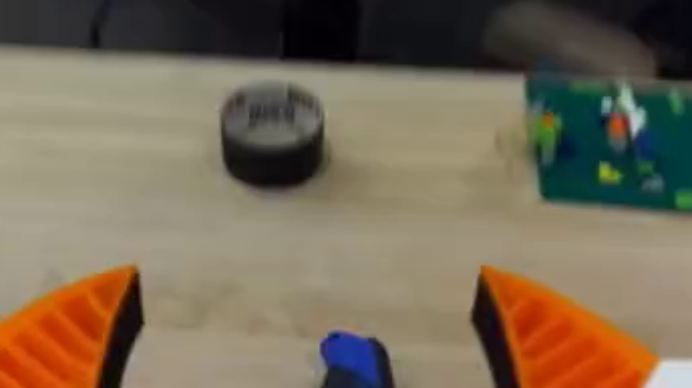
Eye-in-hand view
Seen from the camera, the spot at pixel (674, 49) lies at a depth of 219.1 centimeters.
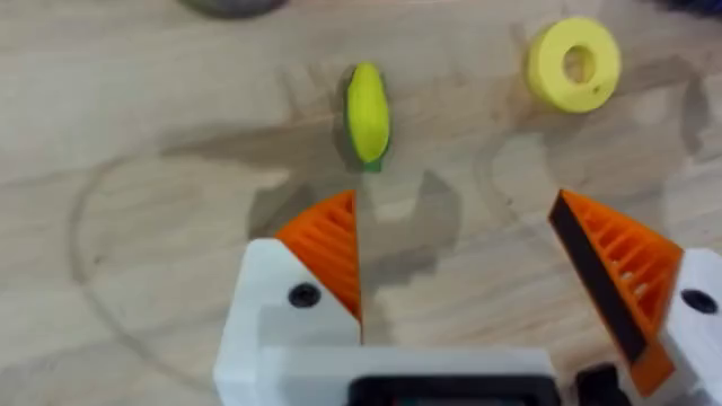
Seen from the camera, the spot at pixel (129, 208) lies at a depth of 32.3 centimeters.
